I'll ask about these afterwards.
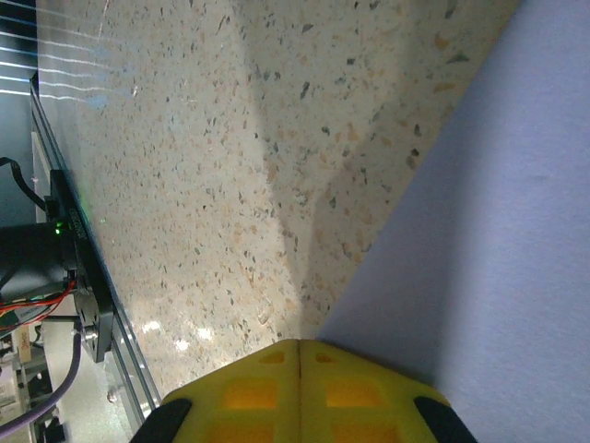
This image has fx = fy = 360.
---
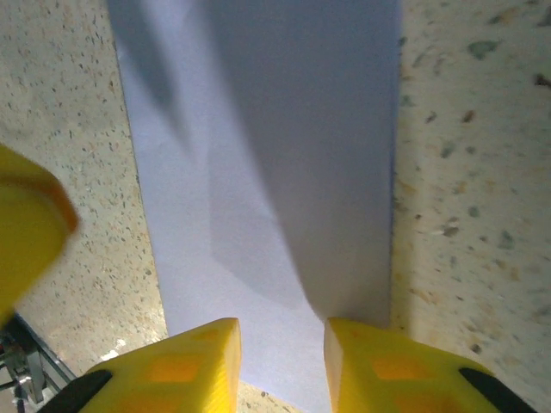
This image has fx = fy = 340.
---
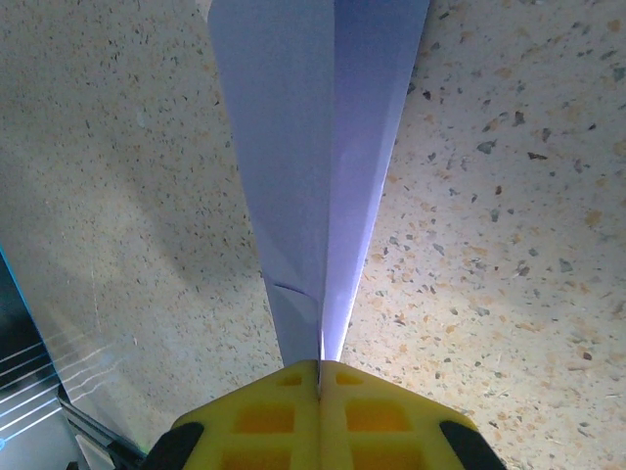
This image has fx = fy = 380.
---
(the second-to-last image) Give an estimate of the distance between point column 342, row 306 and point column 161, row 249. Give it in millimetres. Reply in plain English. The estimated distance from point column 161, row 249 to point column 342, row 306 is 80 mm.
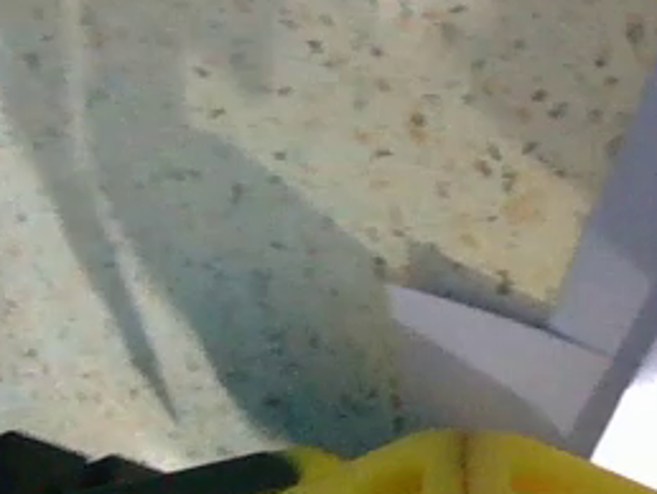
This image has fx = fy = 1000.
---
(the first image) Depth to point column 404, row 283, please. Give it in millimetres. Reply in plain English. The camera's distance to point column 404, row 283 comes out to 72 mm.
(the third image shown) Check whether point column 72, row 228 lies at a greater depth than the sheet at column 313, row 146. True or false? true
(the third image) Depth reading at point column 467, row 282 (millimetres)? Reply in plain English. The camera is separated from point column 467, row 282 by 115 mm.
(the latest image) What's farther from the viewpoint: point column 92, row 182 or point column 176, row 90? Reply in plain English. Between point column 92, row 182 and point column 176, row 90, the object deeper in the scene is point column 92, row 182.
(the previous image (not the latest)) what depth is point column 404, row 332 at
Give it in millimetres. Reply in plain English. The camera's distance to point column 404, row 332 comes out to 135 mm.
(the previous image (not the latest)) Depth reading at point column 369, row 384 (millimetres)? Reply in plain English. The camera sees point column 369, row 384 at a depth of 76 mm.
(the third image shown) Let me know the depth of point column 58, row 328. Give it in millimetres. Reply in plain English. The camera sees point column 58, row 328 at a depth of 456 mm.
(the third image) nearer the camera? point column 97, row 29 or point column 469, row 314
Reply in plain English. Between point column 97, row 29 and point column 469, row 314, the one closer to the camera is point column 469, row 314.
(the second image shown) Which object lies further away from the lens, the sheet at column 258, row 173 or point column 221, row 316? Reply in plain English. Out of the sheet at column 258, row 173 and point column 221, row 316, the one further from the camera is point column 221, row 316.
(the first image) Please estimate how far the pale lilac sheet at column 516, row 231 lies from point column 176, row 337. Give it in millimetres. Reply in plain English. The pale lilac sheet at column 516, row 231 and point column 176, row 337 are 158 mm apart.
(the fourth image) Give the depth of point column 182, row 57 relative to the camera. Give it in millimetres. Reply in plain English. Point column 182, row 57 appears at a camera distance of 180 mm.
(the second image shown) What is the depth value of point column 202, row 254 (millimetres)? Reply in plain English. The estimated depth of point column 202, row 254 from the camera is 122 mm.
